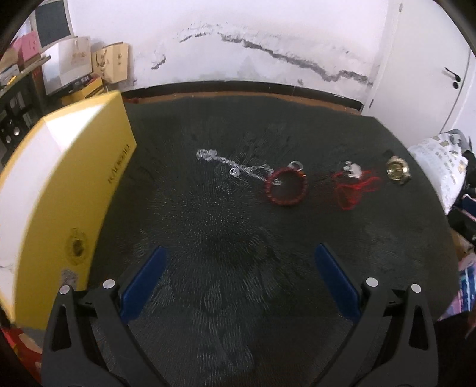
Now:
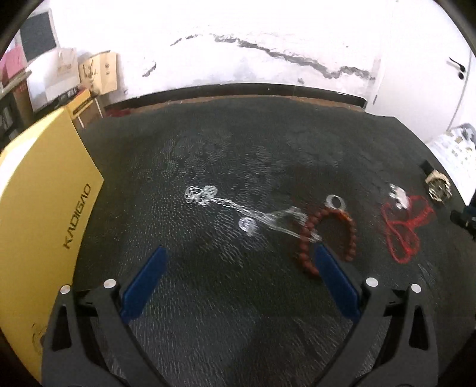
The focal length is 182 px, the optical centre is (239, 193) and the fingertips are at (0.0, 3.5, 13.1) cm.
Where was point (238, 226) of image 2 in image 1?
[228, 172]
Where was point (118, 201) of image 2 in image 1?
[147, 158]
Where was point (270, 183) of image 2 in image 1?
[252, 151]
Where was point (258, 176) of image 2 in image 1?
[245, 146]
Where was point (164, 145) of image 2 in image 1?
[181, 125]
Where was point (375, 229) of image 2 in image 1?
[325, 186]
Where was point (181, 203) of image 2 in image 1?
[193, 159]
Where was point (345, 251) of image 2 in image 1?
[295, 195]
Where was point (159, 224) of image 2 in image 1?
[178, 171]
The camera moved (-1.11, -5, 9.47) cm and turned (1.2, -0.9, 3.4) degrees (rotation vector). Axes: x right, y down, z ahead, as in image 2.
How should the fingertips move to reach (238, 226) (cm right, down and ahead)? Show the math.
In image 1: (228, 172)
Lens distortion: small
Without the rotation = (228, 172) rotated by (-1.2, 0.9, -3.4) degrees = (230, 176)
Parallax in y = 176 − 226 = -50 px
Pixels from centre = 176 − 193 = -17 px
Depth = (focal length × move down − pixels from centre × move ahead) ÷ parallax = (182 × (-5) − (-17) × 9.47) ÷ (-50) = (-910 − (-160.99)) ÷ (-50) = -749.01 ÷ (-50) = 15.0 cm
Right of the camera = (x − centre x) × depth ÷ focal length = (238 − 239) × 15.0 ÷ 182 = -0.1 cm
Down from the camera = (y − centre y) × depth ÷ focal length = (226 − 193) × 15.0 ÷ 182 = 2.7 cm
Offset = (right, down, depth) − fingertips = (-0.1, 2.7, 15.0) − (0.0, 3.5, 13.1) = (-0.1, -0.8, 1.9) cm
Between the fingers? no
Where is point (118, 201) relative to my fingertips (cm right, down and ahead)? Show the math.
In image 1: (147, 158)
Lens distortion: too large to triangulate
Depth ≈ 16.5 cm
Right of the camera ≈ -13.1 cm
Down from the camera ≈ 0.9 cm
Offset = (right, down, depth) − fingertips = (-13.1, 0.9, 16.5) − (0.0, 3.5, 13.1) = (-13.1, -2.6, 3.4) cm
Between the fingers? no
